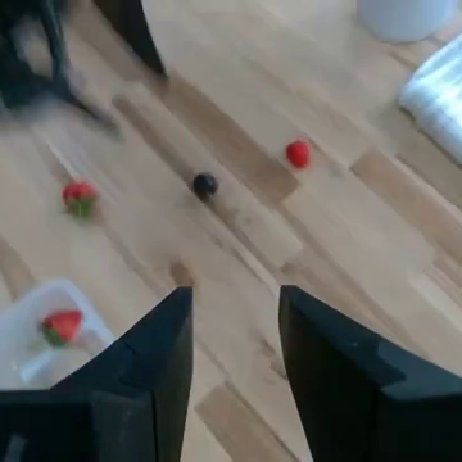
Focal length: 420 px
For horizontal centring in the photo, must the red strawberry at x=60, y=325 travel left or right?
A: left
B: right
B

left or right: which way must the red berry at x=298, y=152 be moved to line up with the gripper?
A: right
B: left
B

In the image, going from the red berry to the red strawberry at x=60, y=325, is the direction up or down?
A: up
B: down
B

